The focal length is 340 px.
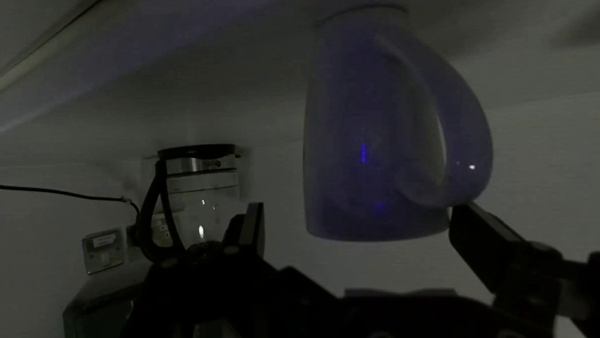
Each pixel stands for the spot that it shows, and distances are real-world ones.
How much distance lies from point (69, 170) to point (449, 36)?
0.776 m

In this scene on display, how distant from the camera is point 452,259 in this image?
2.145 feet

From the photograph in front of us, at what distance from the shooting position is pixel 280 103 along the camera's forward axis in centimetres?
34.8

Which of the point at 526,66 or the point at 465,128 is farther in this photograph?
the point at 526,66

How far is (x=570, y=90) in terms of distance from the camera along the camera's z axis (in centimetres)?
45.9

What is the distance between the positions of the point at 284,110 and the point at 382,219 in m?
0.267

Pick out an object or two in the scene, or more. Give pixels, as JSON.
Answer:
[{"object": "mug", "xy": [352, 116]}]

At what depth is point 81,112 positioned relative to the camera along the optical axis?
0.966ft

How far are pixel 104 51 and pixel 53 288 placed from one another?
26.93 inches

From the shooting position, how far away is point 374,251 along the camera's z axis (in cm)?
73.7

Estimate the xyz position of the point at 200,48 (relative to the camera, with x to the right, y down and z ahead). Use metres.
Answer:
(-0.054, -0.066, 0.184)

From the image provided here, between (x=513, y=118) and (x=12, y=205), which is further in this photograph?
(x=12, y=205)

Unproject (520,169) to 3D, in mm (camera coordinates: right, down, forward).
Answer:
(362, 1, 576)

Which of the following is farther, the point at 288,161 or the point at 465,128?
the point at 288,161

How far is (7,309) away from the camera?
0.620 meters

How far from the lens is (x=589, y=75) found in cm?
37.3

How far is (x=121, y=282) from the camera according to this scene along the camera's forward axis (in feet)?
2.601

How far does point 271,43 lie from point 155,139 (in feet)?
1.254
